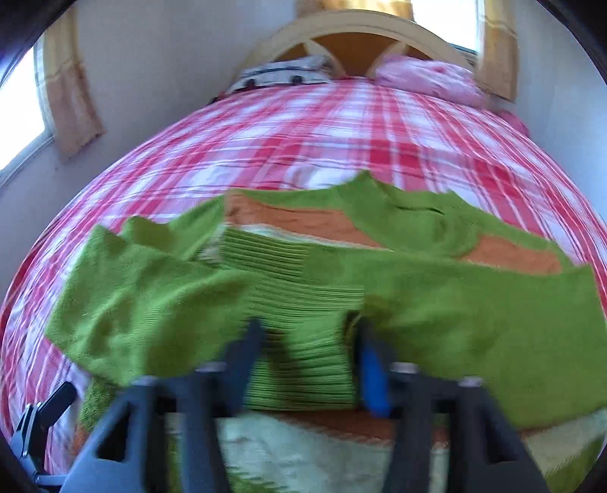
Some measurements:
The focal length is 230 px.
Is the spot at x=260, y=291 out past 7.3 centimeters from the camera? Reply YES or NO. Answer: YES
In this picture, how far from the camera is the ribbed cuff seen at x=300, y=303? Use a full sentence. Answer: The camera is separated from the ribbed cuff seen at x=300, y=303 by 12.7 centimeters.
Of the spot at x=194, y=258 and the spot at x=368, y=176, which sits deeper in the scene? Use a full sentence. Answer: Ranking the spot at x=194, y=258 and the spot at x=368, y=176 by depth, the farther comes out as the spot at x=368, y=176.
